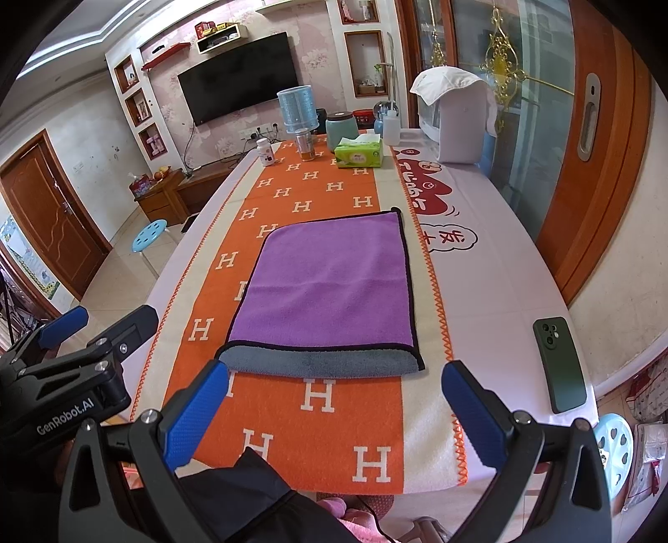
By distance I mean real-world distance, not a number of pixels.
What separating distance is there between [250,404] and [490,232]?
539 mm

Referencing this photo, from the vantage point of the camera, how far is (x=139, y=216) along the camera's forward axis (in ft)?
9.147

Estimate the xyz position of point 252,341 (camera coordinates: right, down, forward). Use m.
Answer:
(-0.122, 0.080, 0.359)

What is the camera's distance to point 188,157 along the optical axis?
7.147ft

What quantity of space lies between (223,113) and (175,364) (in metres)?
2.407

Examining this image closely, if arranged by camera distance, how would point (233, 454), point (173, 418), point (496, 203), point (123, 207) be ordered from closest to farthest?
point (173, 418) → point (233, 454) → point (496, 203) → point (123, 207)

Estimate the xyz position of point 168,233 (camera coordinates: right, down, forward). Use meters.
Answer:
(-1.134, -0.367, 1.449)

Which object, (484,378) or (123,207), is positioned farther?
(123,207)

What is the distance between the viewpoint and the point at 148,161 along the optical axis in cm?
206.6

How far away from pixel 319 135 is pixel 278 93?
279 millimetres

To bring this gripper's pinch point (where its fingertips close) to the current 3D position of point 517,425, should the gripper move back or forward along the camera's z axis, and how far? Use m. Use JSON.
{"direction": "back", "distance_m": 0.069}

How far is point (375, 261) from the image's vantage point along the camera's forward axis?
43.6cm

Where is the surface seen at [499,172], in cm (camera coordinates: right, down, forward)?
(52.7, -36.8, 63.5)

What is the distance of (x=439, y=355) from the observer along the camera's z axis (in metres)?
0.318

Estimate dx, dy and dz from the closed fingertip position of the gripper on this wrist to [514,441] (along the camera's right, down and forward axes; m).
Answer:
(0.057, 0.013, -0.073)

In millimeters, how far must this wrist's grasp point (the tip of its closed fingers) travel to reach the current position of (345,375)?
201

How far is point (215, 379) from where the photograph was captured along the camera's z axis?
0.099m

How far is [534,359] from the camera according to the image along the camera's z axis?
27.8 cm

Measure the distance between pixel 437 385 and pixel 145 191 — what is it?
288.0 centimetres

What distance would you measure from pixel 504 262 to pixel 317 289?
1.143 feet

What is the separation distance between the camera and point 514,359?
288 millimetres

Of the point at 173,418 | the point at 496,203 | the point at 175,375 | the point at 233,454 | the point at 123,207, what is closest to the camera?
the point at 173,418

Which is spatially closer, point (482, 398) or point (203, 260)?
point (482, 398)

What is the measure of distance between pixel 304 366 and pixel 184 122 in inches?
109.43

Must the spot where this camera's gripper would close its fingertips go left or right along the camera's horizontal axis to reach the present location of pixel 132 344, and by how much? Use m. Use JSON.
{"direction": "left", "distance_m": 0.109}

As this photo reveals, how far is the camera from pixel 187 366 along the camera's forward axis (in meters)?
0.364

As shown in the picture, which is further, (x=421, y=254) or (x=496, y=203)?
(x=496, y=203)
